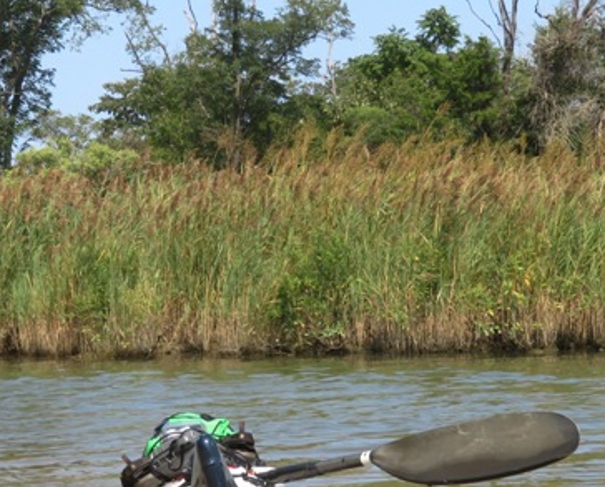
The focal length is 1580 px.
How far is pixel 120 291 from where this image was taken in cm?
1659

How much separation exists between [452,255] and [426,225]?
1.53 ft

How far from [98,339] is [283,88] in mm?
25089

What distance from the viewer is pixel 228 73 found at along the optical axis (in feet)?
133

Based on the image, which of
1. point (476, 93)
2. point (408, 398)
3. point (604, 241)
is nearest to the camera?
point (408, 398)

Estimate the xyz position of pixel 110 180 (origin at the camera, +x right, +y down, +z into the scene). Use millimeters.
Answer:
(-2245, -739, 18457)

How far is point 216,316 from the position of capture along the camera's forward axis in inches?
645

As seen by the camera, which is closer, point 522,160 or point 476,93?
point 522,160

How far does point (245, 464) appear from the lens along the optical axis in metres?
6.62

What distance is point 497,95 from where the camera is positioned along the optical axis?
126ft

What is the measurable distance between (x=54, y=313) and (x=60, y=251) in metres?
0.66

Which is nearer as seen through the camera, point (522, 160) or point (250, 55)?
point (522, 160)

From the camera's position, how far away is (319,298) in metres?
16.5

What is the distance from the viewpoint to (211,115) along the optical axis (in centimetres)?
4049

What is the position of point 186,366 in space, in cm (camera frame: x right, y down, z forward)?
(-115, 123, 1569)

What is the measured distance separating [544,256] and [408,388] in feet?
11.2

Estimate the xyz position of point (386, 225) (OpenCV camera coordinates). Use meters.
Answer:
(0.86, -0.19, 16.39)

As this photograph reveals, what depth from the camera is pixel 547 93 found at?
3846 centimetres

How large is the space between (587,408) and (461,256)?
429cm

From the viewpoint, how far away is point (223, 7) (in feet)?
139

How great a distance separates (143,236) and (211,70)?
2408 cm

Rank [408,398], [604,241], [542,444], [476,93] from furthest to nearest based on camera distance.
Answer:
[476,93], [604,241], [408,398], [542,444]

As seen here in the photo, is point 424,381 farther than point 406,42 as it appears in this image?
No
